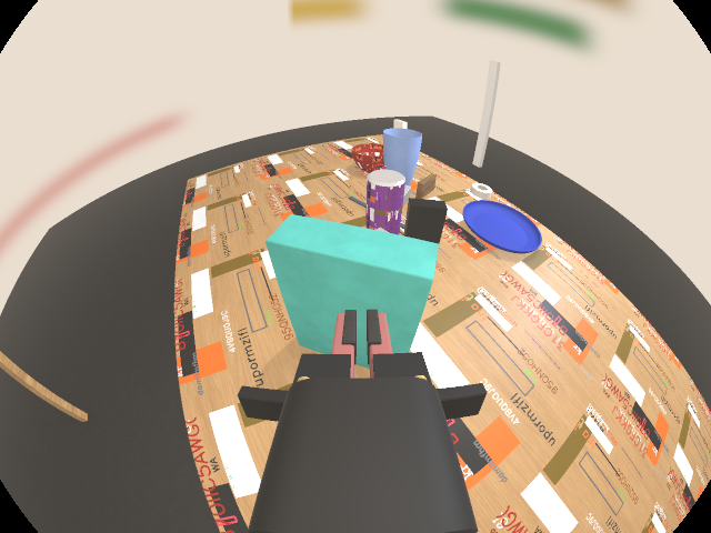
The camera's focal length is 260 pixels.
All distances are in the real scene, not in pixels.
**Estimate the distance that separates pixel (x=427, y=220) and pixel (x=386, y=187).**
8.9 cm.

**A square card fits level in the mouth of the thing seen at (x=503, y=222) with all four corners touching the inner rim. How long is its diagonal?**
18.9 cm.

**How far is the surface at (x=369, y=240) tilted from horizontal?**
0 deg.

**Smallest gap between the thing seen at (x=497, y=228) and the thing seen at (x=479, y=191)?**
5.1 cm.

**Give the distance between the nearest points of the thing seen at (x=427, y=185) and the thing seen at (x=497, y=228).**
10.8 cm.

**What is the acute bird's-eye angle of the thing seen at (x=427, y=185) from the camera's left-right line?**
50 deg.

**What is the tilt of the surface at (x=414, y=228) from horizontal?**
90 deg.

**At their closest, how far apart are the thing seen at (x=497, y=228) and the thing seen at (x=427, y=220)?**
8.4 cm.

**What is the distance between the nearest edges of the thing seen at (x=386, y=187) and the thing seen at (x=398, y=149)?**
14.7 cm.

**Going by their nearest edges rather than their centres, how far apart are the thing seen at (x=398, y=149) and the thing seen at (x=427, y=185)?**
3.3 cm.

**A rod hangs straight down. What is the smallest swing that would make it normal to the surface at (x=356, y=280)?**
90 deg.

